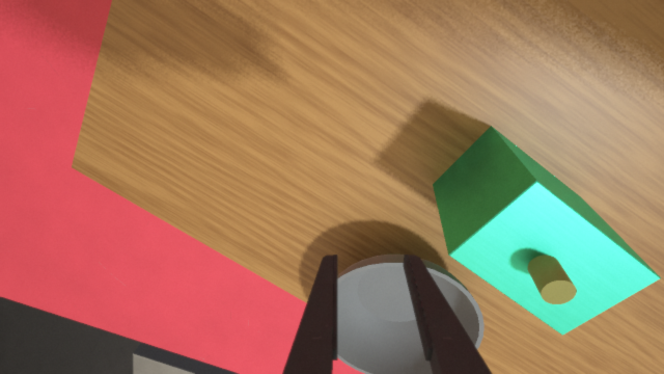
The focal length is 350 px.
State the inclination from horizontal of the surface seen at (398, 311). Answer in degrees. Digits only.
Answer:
0
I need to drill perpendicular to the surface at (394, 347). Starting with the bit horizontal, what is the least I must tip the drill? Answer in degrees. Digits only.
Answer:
38
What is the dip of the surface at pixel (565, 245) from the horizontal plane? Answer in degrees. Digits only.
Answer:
0
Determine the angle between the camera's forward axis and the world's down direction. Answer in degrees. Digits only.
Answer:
28
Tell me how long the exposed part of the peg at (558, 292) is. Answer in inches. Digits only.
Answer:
0.7
